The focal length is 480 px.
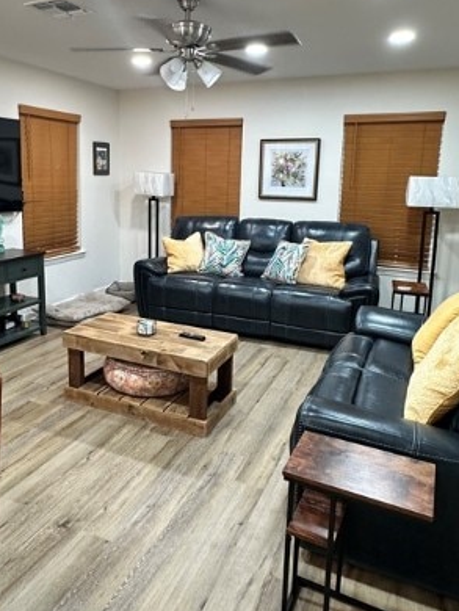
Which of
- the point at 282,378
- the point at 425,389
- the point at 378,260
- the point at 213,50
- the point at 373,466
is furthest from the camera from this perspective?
the point at 378,260

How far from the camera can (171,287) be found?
15.6 feet

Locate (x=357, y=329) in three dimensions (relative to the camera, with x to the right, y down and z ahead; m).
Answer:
(0.85, 0.14, 3.38)

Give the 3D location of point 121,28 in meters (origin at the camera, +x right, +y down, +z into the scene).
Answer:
(-0.77, -1.98, 3.18)

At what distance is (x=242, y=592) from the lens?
190 cm

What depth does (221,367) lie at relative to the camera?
332cm

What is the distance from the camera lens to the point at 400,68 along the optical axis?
455 centimetres

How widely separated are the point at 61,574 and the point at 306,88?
4.79m

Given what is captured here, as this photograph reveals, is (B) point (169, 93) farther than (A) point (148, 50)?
Yes

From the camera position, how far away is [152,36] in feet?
11.2

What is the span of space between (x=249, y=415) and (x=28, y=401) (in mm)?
1450

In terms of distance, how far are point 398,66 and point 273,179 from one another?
165 cm

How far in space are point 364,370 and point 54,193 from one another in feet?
12.3

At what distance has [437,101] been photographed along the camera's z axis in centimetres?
468

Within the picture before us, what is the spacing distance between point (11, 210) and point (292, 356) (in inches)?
115

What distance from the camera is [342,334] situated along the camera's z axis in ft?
14.2

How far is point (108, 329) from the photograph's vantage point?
3.23m

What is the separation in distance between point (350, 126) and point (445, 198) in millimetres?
1264

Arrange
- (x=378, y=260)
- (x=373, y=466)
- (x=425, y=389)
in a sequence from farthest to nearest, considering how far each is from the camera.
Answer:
(x=378, y=260), (x=425, y=389), (x=373, y=466)

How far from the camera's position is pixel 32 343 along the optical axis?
426 cm

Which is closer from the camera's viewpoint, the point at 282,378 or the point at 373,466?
the point at 373,466

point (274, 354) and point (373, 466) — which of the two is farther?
point (274, 354)

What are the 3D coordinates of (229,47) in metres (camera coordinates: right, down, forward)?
(0.00, -1.57, 2.77)
